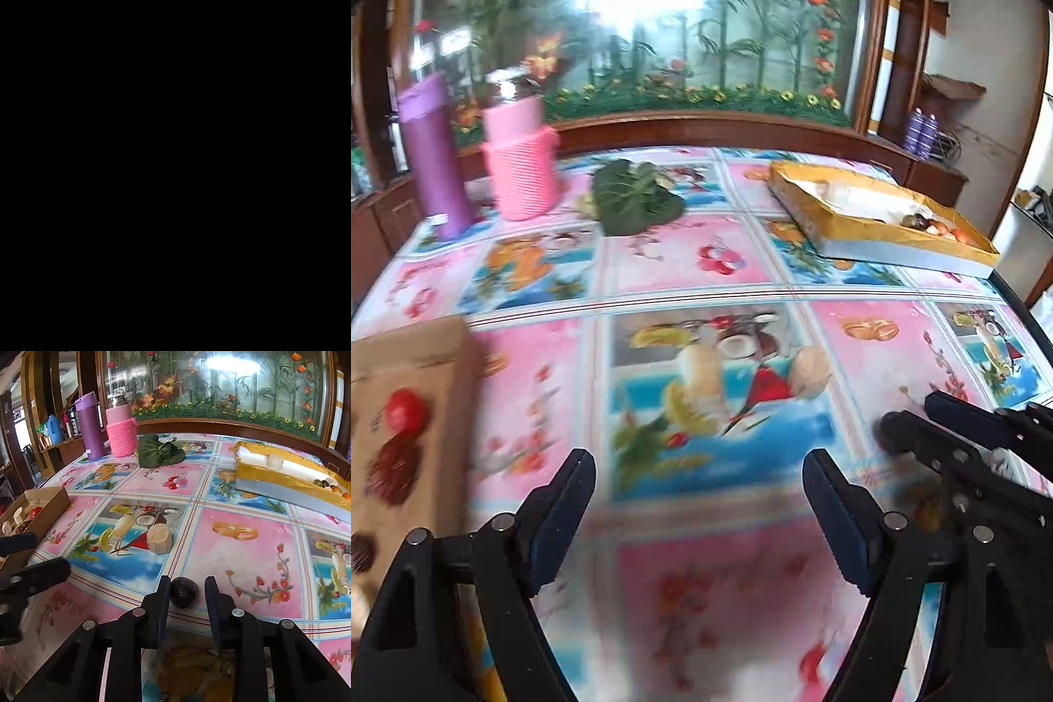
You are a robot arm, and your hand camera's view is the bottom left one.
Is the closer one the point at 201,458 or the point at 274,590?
the point at 274,590

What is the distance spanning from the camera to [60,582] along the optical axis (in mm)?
97

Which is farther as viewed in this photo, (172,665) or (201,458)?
(201,458)

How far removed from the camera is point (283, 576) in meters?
0.136

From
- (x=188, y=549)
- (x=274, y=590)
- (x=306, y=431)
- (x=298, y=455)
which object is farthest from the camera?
(x=306, y=431)

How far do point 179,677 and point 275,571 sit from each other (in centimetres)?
13.2

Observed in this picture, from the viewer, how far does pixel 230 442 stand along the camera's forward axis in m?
0.406

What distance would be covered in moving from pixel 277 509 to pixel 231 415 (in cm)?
110.8

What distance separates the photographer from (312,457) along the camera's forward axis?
0.345m

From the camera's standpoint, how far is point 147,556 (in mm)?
169

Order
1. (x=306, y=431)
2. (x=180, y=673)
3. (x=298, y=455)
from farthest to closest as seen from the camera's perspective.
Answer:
(x=306, y=431) > (x=298, y=455) > (x=180, y=673)

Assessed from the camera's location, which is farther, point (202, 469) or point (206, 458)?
point (206, 458)

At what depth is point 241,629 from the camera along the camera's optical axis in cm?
6.1

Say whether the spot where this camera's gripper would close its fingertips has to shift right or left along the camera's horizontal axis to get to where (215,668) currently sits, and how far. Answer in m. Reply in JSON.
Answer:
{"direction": "right", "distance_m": 0.019}

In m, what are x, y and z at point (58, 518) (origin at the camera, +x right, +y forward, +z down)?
(-0.207, 0.240, -0.018)

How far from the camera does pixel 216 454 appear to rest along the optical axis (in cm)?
37.1

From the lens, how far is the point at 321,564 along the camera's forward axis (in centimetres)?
13.6

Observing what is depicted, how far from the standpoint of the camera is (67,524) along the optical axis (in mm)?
224

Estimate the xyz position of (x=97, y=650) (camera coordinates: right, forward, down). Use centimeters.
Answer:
(-3.6, 5.2, 5.4)

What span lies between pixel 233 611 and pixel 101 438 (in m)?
0.539

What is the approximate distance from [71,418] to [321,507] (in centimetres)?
207.9

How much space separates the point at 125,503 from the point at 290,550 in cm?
23.4

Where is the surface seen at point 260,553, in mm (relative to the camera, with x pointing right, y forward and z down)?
(91, 159, 28)

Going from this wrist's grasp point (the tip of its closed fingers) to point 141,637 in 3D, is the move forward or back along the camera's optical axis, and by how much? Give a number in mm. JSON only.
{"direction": "back", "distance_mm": 64}

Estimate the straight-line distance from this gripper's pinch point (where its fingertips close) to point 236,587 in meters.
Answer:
0.048

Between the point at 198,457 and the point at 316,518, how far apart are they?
280 mm

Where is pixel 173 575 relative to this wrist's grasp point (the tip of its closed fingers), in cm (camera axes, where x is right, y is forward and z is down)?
(-1.1, 2.5, 0.1)
